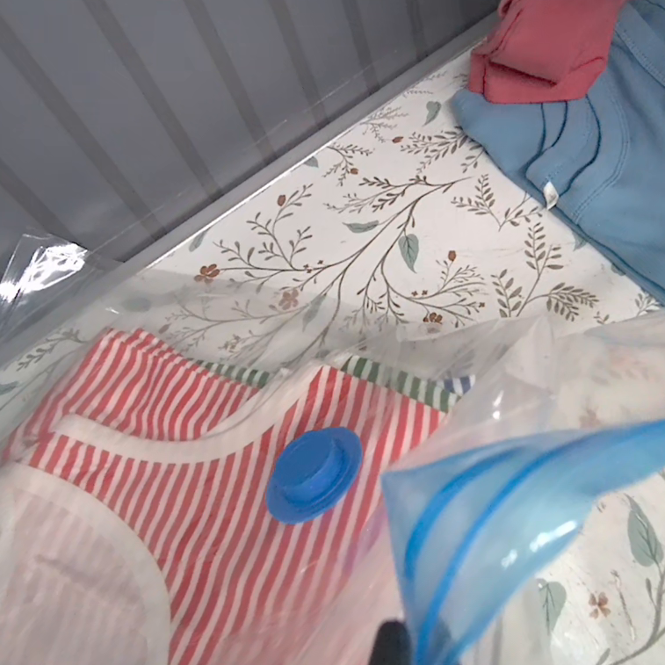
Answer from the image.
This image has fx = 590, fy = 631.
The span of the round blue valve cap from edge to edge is 3.8cm.
